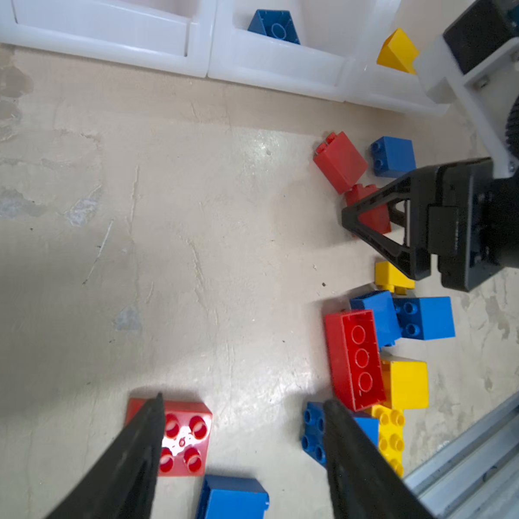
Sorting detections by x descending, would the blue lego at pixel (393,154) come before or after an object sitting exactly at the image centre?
before
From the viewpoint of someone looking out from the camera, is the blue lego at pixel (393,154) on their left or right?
right
